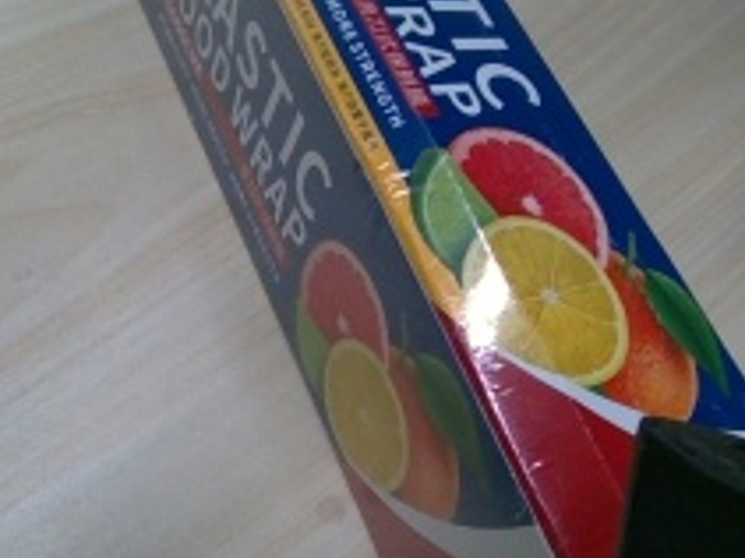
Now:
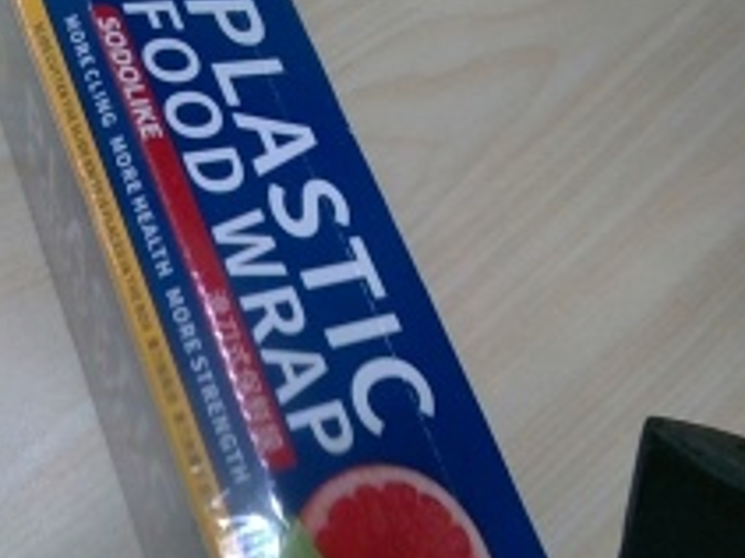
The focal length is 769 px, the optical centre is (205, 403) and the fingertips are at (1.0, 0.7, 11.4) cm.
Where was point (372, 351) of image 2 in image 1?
[486, 58]
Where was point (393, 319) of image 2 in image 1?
[502, 41]
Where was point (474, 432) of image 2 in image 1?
[578, 131]
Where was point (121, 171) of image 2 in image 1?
out of view
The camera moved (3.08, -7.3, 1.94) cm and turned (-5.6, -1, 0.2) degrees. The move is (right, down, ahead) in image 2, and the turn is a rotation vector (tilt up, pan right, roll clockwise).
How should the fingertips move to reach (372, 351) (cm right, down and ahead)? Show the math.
In image 1: (486, 58)
Lens distortion: small
Without the rotation = (486, 58) rotated by (5.6, 1, -0.2) degrees = (515, -41)
Shift in y = -41 − 351 = -392 px
Pixels from centre = -41 − 403 = -444 px
Depth = (focal length × move down − pixels from centre × move ahead) / shift = (769 × (-7.3) − (-444) × 1.94) / (-392) = (-5613.7 − (-861.36)) / (-392) = -4752.34 / (-392) = 12.1 cm
Right of the camera = (x − centre x) × depth / focal length = (372 − 205) × 12.1 / 769 = 2.6 cm
Down from the camera = (y − centre y) × depth / focal length = (351 − 403) × 12.1 / 769 = -0.8 cm
Offset = (right, down, depth) − fingertips = (2.6, -0.8, 12.1) − (1.0, 0.7, 11.4) = (1.6, -1.5, 0.7) cm
Between the fingers? maybe
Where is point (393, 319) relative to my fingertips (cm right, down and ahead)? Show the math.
In image 1: (502, 41)
Lens distortion: small
Without the rotation = (502, 41) rotated by (5.6, 1, -0.2) degrees = (533, -60)
Shift in y = -60 − 319 = -379 px
Pixels from centre = -60 − 403 = -463 px
Depth = (focal length × move down − pixels from centre × move ahead) / shift = (769 × (-7.3) − (-463) × 1.94) / (-379) = (-5613.7 − (-898.22)) / (-379) = -4715.48 / (-379) = 12.4 cm
Right of the camera = (x − centre x) × depth / focal length = (393 − 205) × 12.4 / 769 = 3.0 cm
Down from the camera = (y − centre y) × depth / focal length = (319 − 403) × 12.4 / 769 = -1.4 cm
Offset = (right, down, depth) − fingertips = (3.0, -1.4, 12.4) − (1.0, 0.7, 11.4) = (2.0, -2.1, 1.0) cm
Between the fingers? no
